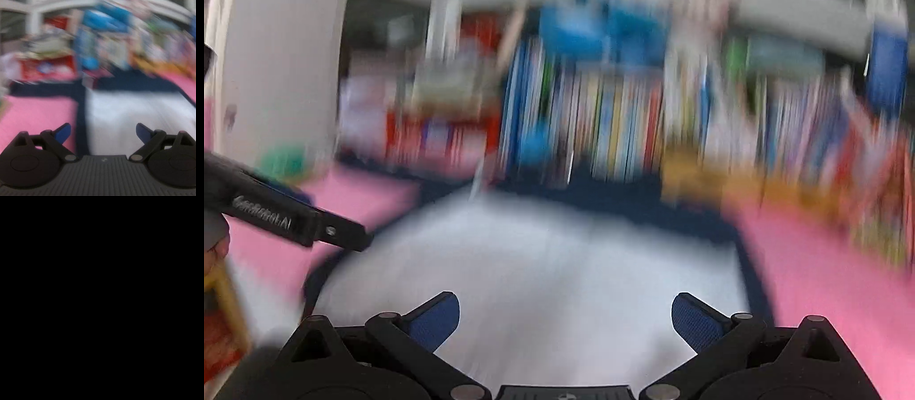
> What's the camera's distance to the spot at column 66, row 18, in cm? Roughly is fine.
50 cm
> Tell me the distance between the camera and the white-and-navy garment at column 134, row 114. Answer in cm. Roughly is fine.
30 cm
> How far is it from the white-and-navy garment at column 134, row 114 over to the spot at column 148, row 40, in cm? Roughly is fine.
59 cm
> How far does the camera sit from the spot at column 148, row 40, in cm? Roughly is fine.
63 cm
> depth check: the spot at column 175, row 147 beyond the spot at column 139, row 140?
no
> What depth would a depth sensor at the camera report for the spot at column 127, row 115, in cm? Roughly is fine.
30 cm
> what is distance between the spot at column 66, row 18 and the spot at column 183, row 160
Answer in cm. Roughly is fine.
71 cm
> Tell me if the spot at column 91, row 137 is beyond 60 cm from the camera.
no
